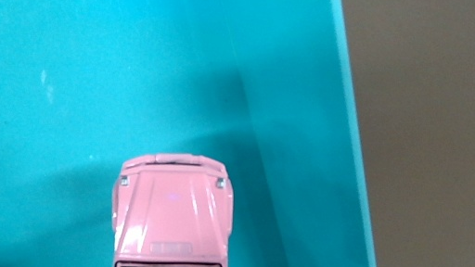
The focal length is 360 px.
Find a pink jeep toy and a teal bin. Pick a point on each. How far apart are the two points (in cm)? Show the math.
Pink jeep toy: at (171, 197), depth: about 15.0 cm
Teal bin: at (51, 68), depth: about 21.1 cm
Offset in the image plane: about 10.5 cm
Depth offset = 21.1 - 15.0 = 6.1 cm
Total distance = sqrt(offset in the image plane^2 + depth offset^2) = sqrt(10.5^2 + 6.1^2) = 12.1 cm
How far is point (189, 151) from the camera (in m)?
0.25
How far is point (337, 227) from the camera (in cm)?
21.5
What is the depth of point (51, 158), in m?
0.23
